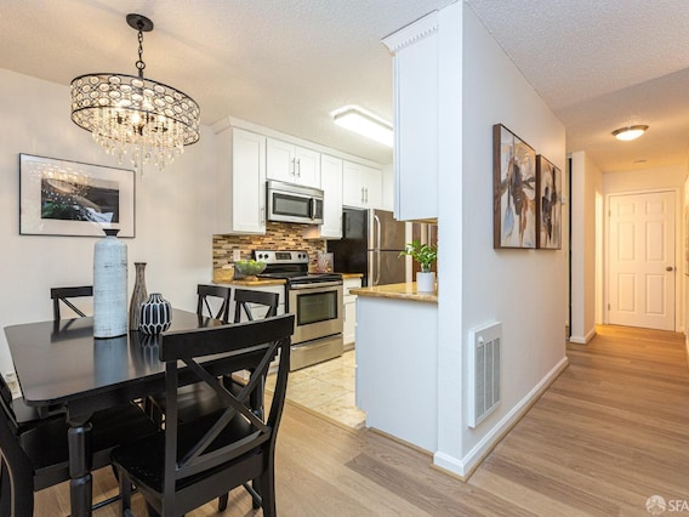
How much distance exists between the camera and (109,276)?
5.56 feet

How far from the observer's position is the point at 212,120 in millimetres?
3565

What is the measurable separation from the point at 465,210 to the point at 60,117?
302 cm

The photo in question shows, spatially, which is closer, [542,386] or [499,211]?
[499,211]

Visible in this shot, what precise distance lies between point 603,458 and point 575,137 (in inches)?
130

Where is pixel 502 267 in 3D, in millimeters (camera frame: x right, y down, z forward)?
(996, 57, 2352)

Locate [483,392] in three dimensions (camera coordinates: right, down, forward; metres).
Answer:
(0.75, 0.72, 2.02)

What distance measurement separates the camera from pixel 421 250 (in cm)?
241

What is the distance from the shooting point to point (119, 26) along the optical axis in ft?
6.78

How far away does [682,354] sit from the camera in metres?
4.15

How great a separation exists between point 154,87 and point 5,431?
166 cm

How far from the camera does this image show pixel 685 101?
3095mm

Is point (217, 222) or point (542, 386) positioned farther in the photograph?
point (217, 222)

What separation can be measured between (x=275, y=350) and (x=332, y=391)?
189 centimetres

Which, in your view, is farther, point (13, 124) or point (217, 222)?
point (217, 222)

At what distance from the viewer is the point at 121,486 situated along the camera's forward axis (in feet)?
4.97

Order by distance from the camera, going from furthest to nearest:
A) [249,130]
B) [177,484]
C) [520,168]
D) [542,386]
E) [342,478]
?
[249,130] → [542,386] → [520,168] → [342,478] → [177,484]

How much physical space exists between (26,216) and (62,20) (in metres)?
1.38

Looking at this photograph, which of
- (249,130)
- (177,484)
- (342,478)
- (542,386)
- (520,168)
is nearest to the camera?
(177,484)

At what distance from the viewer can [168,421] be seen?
1.06 m

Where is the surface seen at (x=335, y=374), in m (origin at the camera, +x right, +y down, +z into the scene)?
(-0.09, 1.09, 3.48)

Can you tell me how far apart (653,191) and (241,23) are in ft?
20.1

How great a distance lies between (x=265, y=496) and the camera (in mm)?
1356
